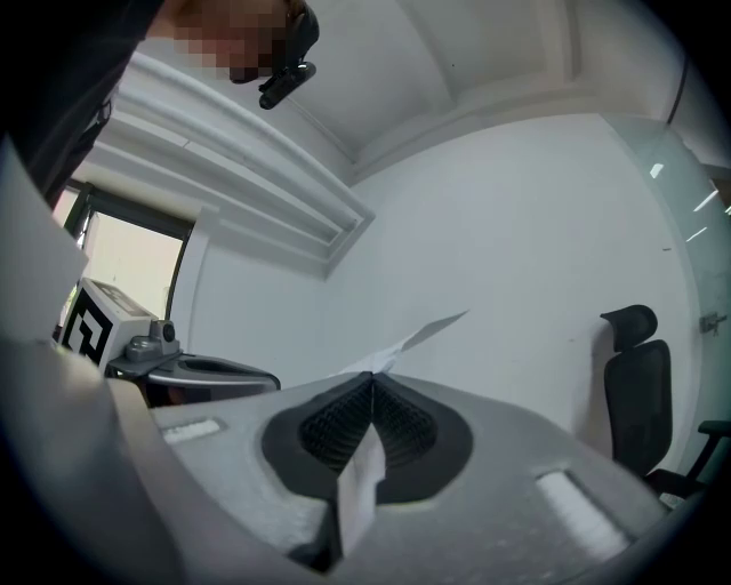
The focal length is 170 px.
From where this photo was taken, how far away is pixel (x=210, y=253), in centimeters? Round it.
Looking through the camera, pixel (x=210, y=253) is about 84cm away.
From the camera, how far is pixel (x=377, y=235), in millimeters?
From the lens, pixel (x=377, y=235) is about 1297mm away.
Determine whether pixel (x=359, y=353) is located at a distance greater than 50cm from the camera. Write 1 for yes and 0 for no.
1
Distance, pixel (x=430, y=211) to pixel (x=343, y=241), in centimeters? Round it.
Straight-line distance, pixel (x=430, y=211) to pixel (x=343, y=241): 80cm.
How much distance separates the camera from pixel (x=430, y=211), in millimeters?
Seen from the camera, pixel (x=430, y=211) lies at a depth of 1060mm.
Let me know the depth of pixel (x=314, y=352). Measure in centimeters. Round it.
In camera coordinates, pixel (x=314, y=352) has a depth of 133cm.
